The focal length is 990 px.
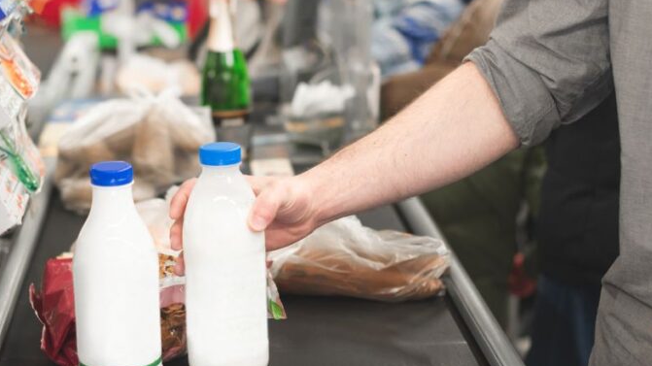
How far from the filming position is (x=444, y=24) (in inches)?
146

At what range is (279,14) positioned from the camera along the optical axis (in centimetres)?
350

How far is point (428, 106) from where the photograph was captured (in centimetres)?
150

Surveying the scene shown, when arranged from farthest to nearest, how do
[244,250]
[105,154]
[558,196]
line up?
[558,196] > [105,154] > [244,250]

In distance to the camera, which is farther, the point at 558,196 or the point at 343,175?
the point at 558,196

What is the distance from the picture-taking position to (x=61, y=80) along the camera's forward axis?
3.23m

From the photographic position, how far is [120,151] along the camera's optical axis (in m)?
2.12

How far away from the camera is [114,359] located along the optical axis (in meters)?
1.17

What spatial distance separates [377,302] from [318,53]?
61.4 inches

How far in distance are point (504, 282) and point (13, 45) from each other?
218 cm

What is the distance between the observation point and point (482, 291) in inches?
132

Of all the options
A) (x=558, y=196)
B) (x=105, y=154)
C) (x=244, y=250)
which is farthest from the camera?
(x=558, y=196)

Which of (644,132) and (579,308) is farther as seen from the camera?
(579,308)

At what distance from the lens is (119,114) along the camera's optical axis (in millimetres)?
2141

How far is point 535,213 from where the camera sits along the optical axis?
3318 millimetres

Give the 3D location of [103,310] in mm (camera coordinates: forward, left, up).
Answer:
(1148, 261, -149)

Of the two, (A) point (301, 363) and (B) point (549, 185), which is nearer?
(A) point (301, 363)

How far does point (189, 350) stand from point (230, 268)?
0.15 metres

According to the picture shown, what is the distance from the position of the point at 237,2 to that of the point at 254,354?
261 cm

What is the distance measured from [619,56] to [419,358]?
51 centimetres

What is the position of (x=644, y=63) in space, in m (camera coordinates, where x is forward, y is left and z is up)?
(1.37, -0.43, 0.16)

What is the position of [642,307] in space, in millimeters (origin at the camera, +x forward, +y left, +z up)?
(1404, -445, -175)

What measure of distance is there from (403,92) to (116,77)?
39.9 inches
